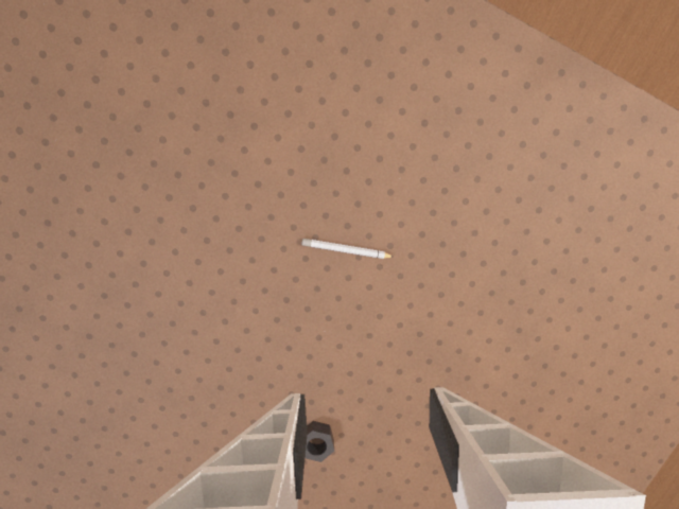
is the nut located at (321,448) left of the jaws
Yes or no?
yes
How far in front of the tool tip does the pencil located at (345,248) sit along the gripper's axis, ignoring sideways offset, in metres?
Roughly 0.295 metres ahead of the tips.
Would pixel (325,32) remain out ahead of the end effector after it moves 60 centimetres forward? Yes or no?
no
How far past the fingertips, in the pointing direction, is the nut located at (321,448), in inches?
Around 11.3 inches to go.
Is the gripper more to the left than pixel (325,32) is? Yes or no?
no
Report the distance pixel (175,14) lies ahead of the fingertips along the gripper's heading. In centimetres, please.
About 30.5 centimetres.
